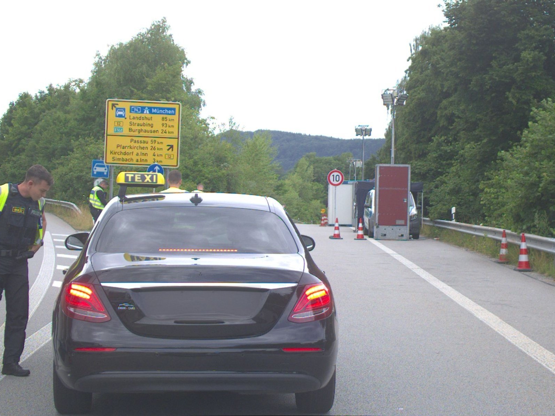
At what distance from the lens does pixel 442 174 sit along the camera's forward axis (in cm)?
5932

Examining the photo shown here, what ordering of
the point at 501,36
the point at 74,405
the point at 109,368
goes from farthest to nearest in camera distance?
the point at 501,36, the point at 74,405, the point at 109,368

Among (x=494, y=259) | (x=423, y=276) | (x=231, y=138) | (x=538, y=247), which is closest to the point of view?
(x=423, y=276)

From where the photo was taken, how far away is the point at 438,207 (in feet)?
161

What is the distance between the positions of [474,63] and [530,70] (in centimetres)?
290

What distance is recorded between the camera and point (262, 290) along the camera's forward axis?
694cm

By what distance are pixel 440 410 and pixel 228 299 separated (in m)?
2.08

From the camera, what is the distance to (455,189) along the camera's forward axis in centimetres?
4845

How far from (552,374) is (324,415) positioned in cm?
306

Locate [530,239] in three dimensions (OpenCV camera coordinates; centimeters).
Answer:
(514, 64, 2412)

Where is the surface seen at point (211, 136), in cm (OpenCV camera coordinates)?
(-365, -390, 6521)

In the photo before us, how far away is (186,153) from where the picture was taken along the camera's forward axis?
5302 cm

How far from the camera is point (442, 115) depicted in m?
61.3

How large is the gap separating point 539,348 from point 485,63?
1318 inches

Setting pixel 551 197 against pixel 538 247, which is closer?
pixel 538 247

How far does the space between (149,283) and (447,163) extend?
2059 inches

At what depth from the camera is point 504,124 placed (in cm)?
4297

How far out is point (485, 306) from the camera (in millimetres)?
16111

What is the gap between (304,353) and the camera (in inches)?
272

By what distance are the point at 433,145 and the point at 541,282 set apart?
133 feet

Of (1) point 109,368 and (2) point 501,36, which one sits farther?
(2) point 501,36

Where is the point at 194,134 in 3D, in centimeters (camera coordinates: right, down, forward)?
(-439, -386, 6304)
